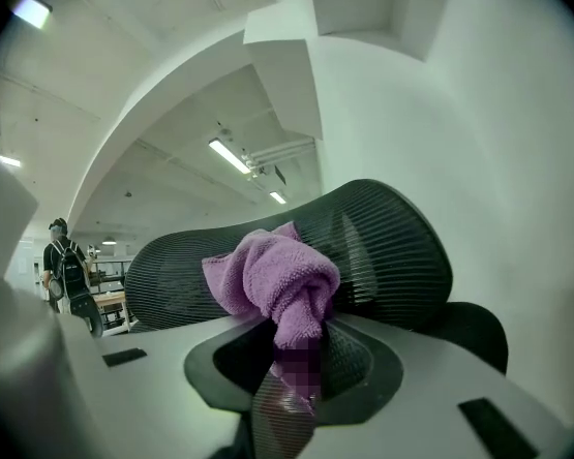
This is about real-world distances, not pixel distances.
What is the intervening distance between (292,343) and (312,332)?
0.043 feet

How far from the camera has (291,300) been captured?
0.080 metres

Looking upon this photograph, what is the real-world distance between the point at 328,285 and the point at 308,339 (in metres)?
0.032

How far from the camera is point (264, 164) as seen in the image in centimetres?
297.0

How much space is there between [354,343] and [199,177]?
14.016 ft

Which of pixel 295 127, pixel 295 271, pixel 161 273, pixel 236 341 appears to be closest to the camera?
pixel 236 341

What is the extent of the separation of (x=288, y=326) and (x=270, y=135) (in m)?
3.138

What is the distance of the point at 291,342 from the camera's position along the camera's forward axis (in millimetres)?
71

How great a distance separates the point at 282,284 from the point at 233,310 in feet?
0.187

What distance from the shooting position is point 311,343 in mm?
72

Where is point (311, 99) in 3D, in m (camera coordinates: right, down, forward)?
(0.072, -0.422, 0.417)

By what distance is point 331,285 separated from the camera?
86 millimetres

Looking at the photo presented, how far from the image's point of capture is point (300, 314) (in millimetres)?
76

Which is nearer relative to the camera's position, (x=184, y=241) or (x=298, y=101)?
(x=184, y=241)

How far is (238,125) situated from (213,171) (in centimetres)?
148.2

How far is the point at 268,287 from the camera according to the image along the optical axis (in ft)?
0.284

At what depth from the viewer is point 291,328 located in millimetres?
73

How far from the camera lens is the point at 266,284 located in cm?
9.0

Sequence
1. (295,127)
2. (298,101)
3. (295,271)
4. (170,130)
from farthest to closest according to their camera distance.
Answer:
(170,130) → (295,127) → (298,101) → (295,271)

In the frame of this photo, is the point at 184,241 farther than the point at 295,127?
No

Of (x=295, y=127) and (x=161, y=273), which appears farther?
(x=295, y=127)

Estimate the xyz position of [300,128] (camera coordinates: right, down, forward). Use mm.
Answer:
(53, -447, 620)

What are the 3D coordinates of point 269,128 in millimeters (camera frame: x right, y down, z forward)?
(-329, -1763, 2464)
